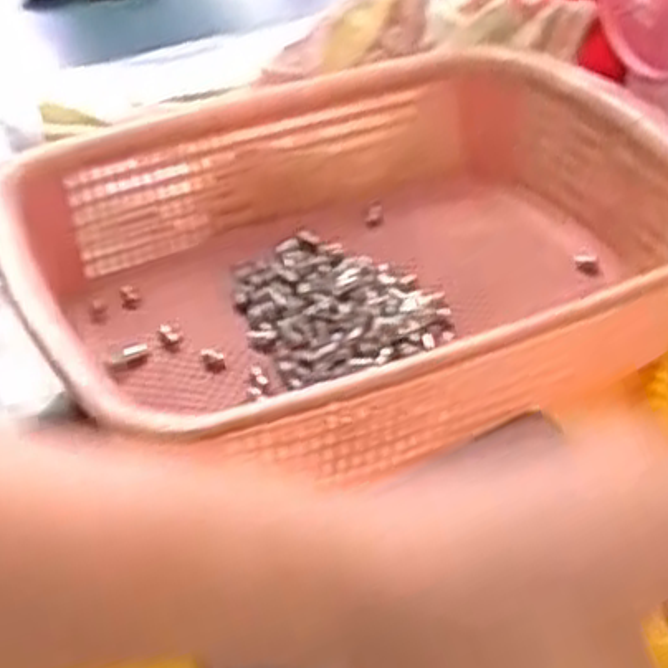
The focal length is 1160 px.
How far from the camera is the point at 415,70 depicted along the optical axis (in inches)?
23.22

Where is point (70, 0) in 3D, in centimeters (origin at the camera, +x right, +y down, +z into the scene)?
(-19.8, -25.0, 89.1)

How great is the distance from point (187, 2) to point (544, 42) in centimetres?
41.7

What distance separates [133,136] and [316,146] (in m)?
0.099

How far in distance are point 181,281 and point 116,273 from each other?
0.103 feet

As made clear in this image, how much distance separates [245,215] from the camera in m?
0.589

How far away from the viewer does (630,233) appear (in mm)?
546

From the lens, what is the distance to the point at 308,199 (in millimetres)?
598

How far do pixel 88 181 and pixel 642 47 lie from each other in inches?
10.79

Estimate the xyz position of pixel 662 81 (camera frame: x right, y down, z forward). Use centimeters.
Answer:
(15.9, -12.2, 57.1)

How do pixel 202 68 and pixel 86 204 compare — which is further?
pixel 202 68

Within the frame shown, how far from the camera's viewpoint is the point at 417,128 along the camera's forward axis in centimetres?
60.5

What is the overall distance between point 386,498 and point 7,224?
1.108 feet

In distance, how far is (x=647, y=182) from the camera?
0.535 metres

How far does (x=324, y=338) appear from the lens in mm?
512

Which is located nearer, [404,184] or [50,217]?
[50,217]

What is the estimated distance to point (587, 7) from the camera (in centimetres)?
63.2

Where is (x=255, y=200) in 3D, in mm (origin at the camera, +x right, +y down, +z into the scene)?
(-39, -67, 588)

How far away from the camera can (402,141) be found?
604 millimetres

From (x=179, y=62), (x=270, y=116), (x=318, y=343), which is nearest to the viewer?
(x=318, y=343)

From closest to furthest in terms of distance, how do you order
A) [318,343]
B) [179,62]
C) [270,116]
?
[318,343] < [270,116] < [179,62]

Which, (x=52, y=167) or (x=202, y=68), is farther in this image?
(x=202, y=68)

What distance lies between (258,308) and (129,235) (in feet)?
0.257
